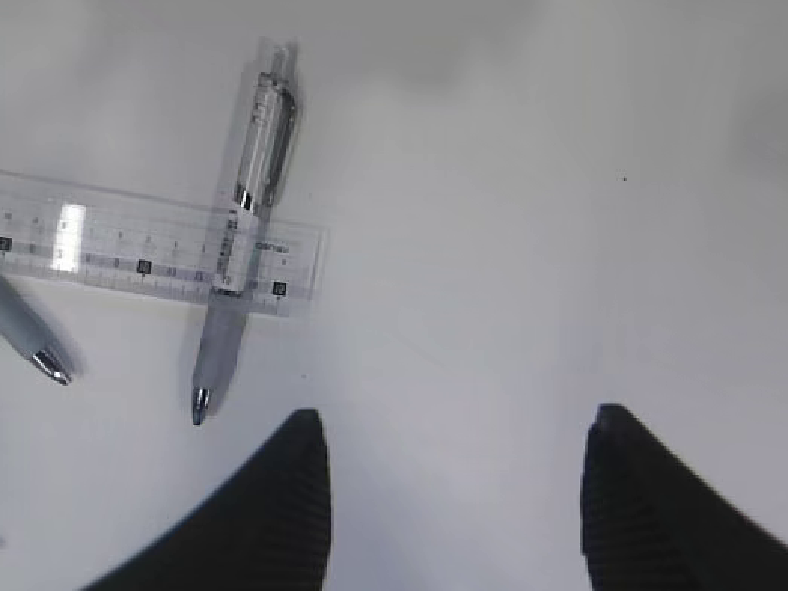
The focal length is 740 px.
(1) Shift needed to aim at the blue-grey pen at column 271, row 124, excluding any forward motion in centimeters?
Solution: left 7 centimeters, up 1 centimeter
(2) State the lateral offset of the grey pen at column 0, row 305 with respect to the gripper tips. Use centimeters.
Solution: left 17 centimeters
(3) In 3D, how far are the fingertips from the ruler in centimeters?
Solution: about 22 centimeters
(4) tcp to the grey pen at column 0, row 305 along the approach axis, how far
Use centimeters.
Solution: about 15 centimeters
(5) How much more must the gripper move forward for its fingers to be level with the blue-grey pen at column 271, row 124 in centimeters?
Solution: about 18 centimeters
